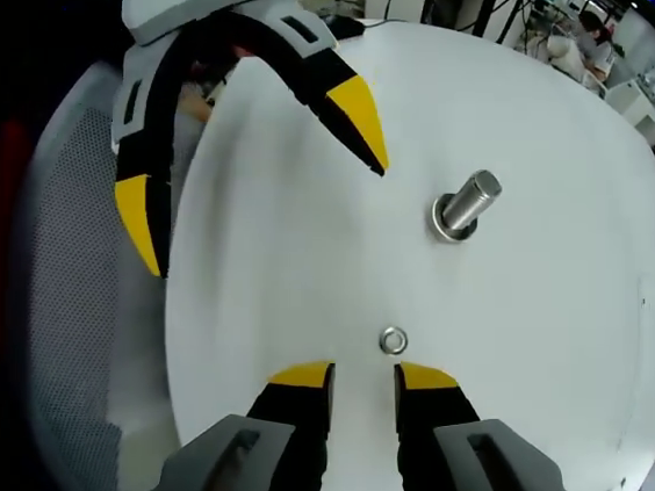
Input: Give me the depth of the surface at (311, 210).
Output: 18.6 cm
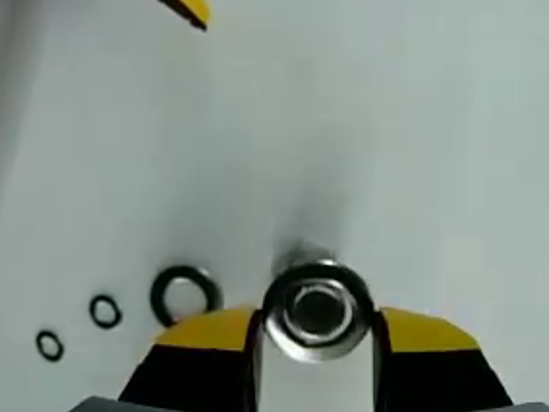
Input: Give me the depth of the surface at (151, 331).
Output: 19.7 cm
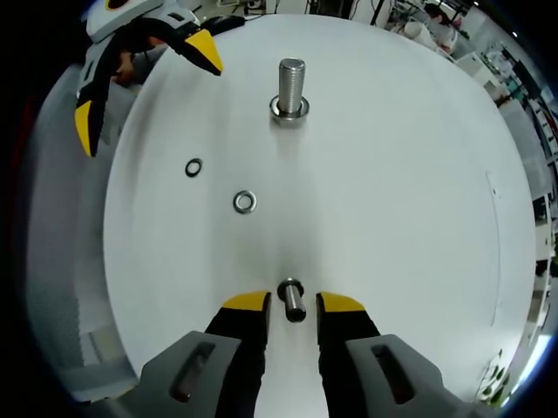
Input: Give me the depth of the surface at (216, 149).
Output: 15.7 cm
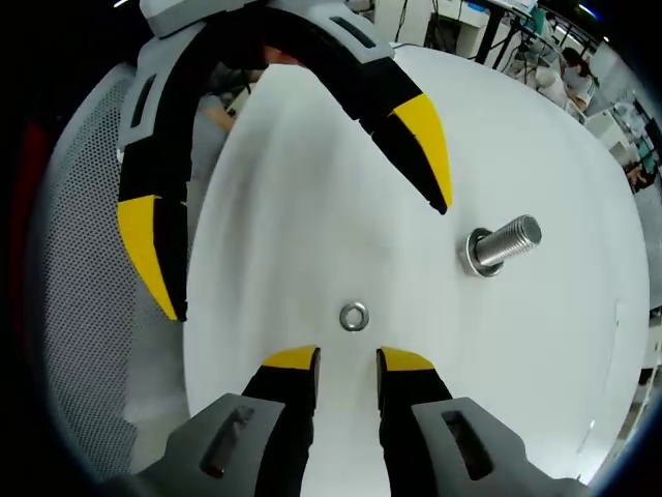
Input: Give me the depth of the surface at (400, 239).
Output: 15.4 cm
